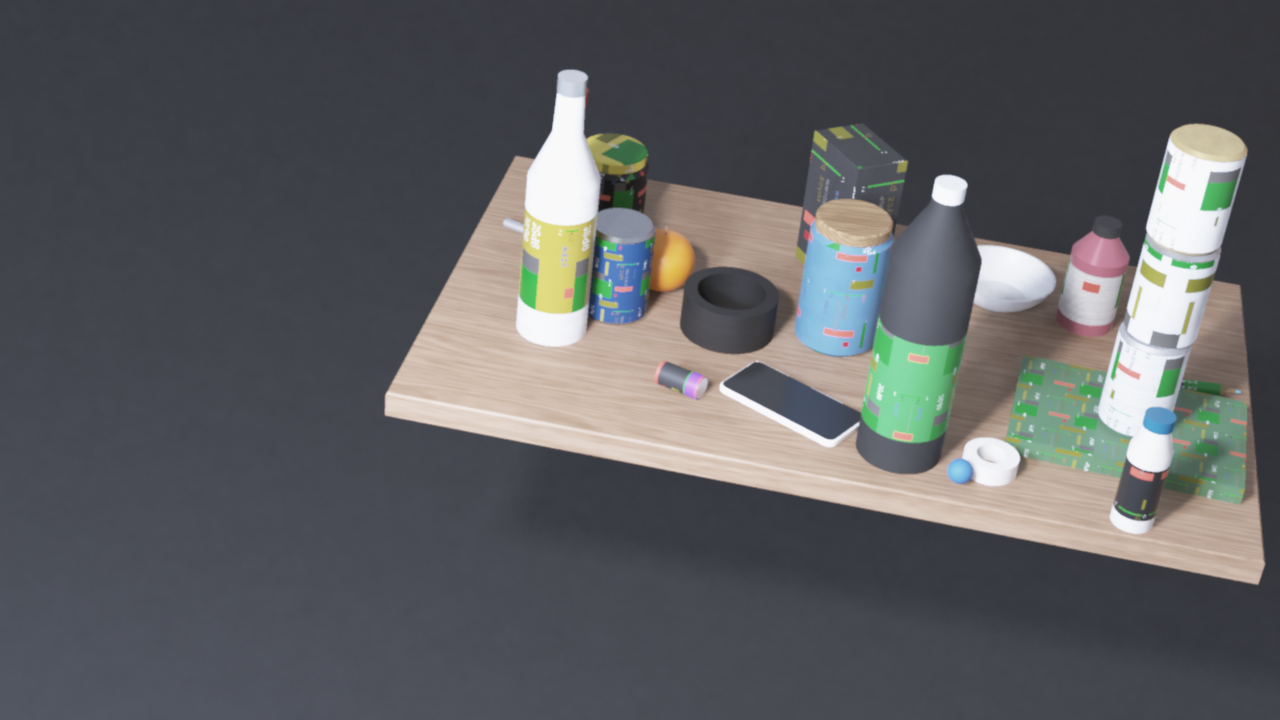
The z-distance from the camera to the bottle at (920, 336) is 7 ft.
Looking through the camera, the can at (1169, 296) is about 7 ft away.
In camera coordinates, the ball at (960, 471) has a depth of 7 ft.
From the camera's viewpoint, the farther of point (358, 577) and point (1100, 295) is point (358, 577).
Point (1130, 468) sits 7 ft from the camera.
